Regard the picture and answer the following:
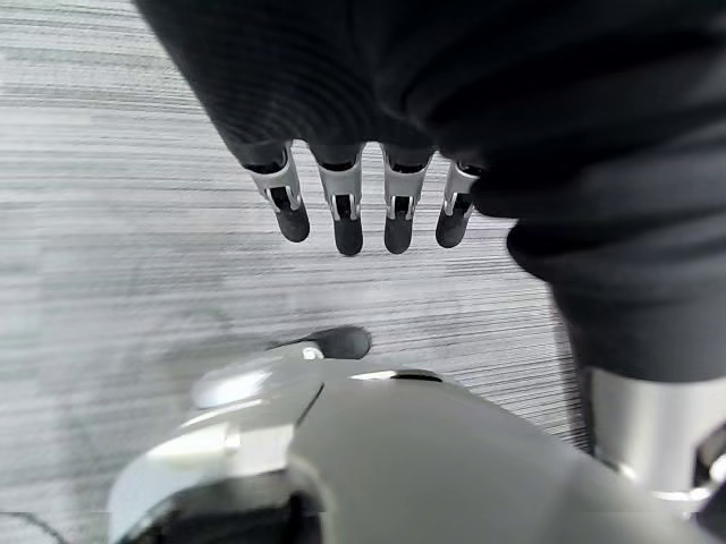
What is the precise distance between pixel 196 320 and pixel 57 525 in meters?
0.291

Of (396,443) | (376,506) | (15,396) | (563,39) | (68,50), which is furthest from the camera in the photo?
(68,50)

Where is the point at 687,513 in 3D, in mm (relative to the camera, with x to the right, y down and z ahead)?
(71, 50, 79)

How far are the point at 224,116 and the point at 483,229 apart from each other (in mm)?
615

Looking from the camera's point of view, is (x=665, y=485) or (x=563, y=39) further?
(x=665, y=485)

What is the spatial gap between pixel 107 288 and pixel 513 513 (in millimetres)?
566

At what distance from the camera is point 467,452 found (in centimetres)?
10.1

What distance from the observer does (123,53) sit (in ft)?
1.761

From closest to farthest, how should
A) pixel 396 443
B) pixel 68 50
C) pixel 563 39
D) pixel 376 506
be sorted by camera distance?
pixel 563 39 < pixel 376 506 < pixel 396 443 < pixel 68 50

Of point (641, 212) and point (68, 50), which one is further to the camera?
point (68, 50)

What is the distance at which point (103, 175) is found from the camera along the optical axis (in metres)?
0.505

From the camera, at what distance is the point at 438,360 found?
0.576 metres

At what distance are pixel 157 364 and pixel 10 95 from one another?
430 mm

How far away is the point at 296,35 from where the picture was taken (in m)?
0.060

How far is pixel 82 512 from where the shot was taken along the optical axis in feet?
1.439

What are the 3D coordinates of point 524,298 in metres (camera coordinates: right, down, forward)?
(0.277, 0.011, 0.641)

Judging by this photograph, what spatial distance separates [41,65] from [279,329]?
1.681 ft

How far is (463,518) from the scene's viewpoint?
0.082 m

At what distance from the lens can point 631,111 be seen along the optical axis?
4.7 centimetres

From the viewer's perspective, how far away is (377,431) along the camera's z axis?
0.120 m

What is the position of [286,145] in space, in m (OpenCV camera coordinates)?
(-0.025, -0.044, 0.107)

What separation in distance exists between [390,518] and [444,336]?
20.25 inches

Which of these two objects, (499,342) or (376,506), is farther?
(499,342)
